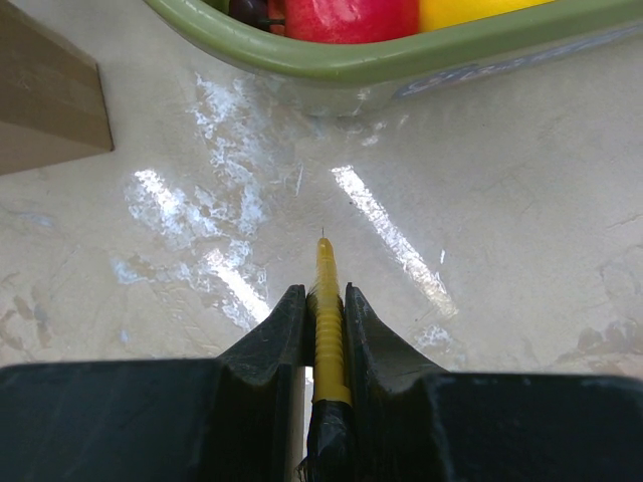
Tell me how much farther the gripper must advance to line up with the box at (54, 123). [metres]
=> 0.106 m.
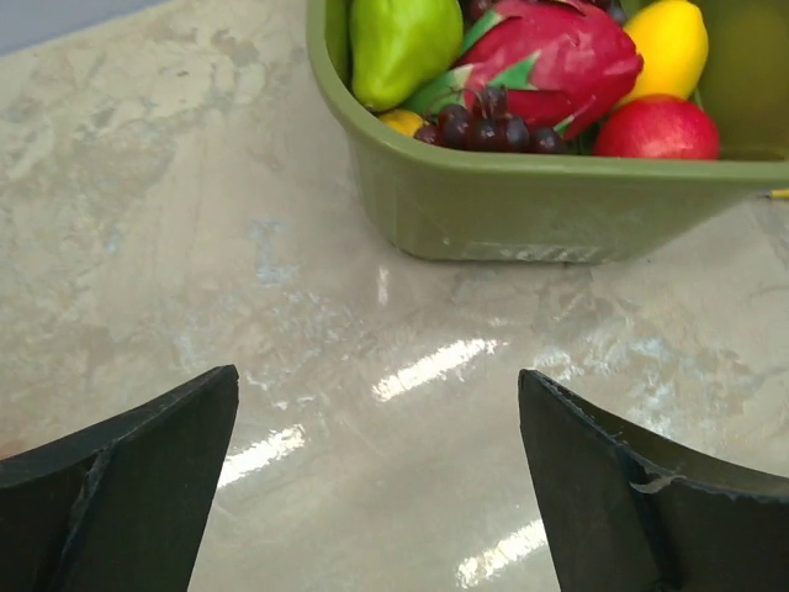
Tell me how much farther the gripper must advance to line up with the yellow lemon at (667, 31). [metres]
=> 0.262 m.
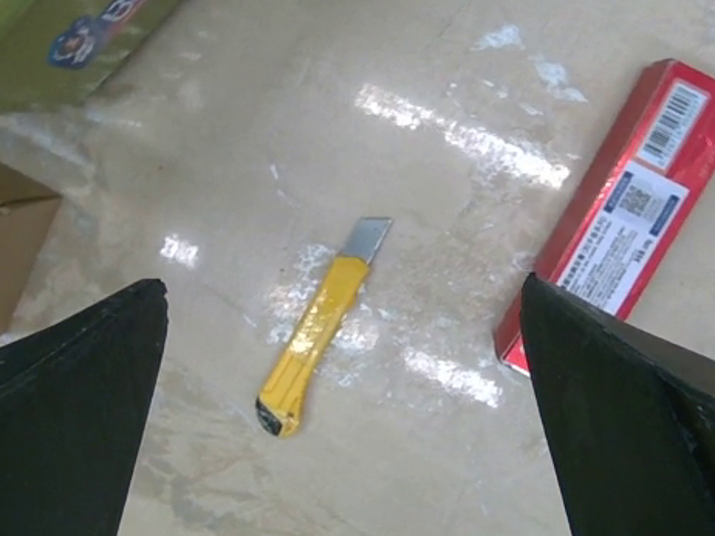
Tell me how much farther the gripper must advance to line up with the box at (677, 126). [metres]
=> 0.158 m.
